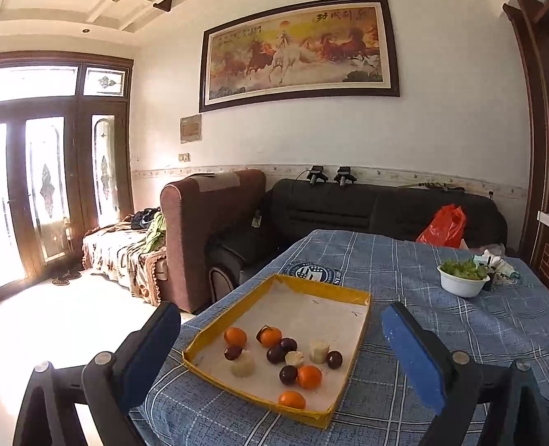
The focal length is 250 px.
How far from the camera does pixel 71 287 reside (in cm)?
184.0

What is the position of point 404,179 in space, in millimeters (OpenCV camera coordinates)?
(989, -345, 1742)

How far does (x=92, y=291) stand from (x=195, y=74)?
2.430 m

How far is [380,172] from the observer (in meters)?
1.816

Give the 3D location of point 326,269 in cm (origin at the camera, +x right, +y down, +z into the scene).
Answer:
(14.1, 12.5, 66.9)

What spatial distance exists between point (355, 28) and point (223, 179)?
1673mm

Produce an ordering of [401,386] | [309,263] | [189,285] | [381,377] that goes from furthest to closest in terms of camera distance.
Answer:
[189,285] > [309,263] > [381,377] > [401,386]

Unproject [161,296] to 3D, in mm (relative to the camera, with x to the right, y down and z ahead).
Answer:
(-854, 551, 1719)

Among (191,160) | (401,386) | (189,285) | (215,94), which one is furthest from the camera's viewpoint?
(191,160)

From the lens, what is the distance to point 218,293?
1662 mm

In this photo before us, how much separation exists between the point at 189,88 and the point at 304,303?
106.16 inches

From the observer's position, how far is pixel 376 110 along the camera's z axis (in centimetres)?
171.0

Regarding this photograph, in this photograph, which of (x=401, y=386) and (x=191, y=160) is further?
(x=191, y=160)

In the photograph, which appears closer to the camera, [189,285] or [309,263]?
[309,263]

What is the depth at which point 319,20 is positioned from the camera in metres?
1.667

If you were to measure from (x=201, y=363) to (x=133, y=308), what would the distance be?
5.576 feet

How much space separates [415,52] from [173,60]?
2575 mm

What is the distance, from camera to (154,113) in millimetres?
2689

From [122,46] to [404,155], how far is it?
143.96 inches

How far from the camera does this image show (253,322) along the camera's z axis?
0.454 m

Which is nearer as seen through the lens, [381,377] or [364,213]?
[381,377]

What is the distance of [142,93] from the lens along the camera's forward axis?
8.852 ft

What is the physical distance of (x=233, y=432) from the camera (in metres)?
0.218
